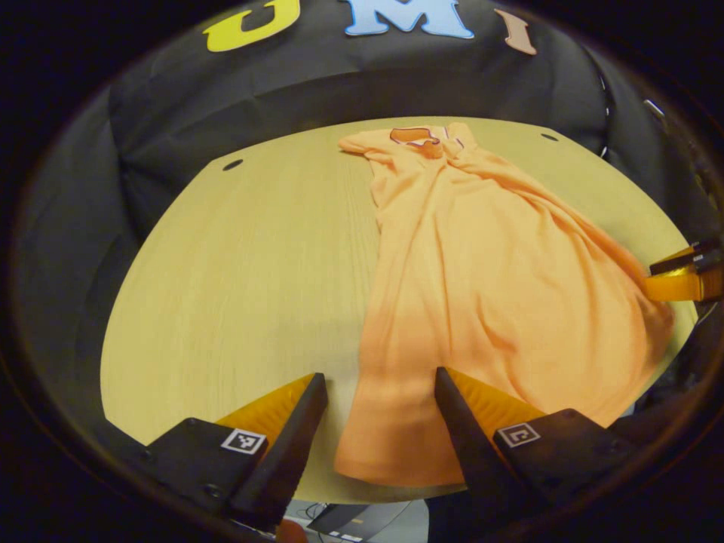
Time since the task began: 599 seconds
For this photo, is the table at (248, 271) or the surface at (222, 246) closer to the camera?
the table at (248, 271)
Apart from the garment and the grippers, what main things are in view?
A table, black cloth and coloured letters
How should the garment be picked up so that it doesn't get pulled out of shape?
Grip it gently at two spread-out points and lift it slowly without tugging.
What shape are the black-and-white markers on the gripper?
The markers are square.
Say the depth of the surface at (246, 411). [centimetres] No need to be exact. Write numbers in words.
nine centimetres
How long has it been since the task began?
599 seconds
